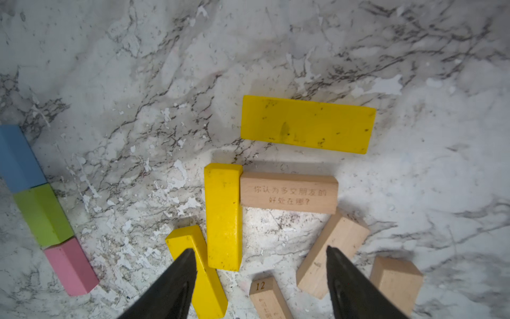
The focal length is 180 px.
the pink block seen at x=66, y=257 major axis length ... 6.1cm
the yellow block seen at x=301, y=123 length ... 9.0cm
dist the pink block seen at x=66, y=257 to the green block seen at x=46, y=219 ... 4.3cm
